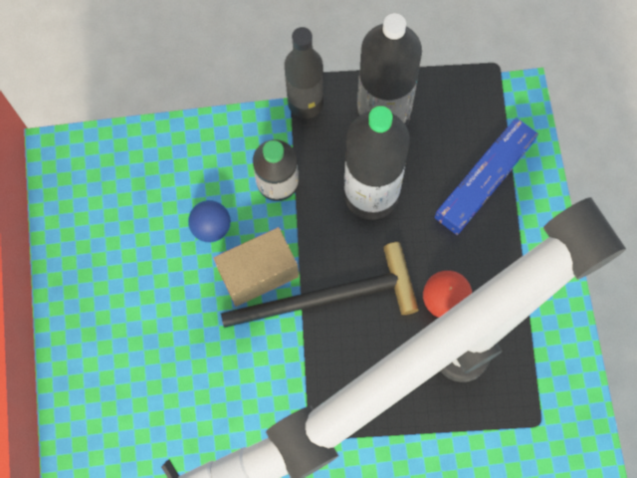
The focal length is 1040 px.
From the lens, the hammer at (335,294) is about 1.60 meters away.
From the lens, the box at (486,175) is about 1.64 meters away.
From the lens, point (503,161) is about 1.65 meters away.
